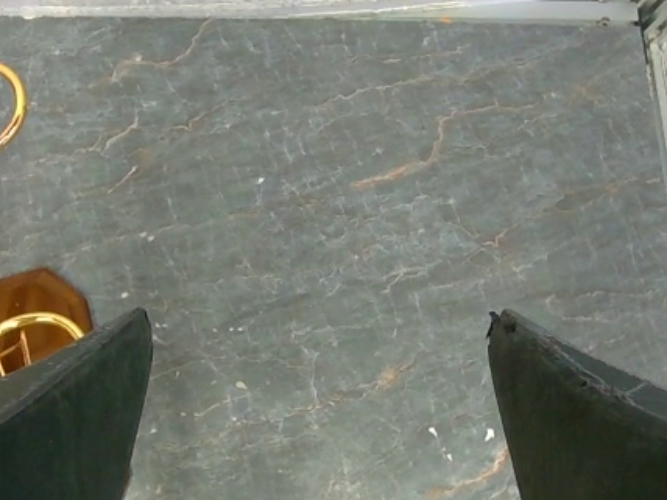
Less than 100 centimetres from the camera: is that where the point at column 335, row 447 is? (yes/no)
yes
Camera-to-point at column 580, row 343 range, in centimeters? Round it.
about 52 centimetres
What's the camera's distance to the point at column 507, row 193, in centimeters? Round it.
about 55 centimetres
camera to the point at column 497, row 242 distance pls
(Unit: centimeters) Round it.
about 54 centimetres
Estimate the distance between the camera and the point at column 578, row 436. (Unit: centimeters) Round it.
about 10 centimetres
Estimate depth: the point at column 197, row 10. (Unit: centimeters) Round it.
about 56 centimetres
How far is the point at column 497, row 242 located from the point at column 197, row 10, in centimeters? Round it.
about 35 centimetres
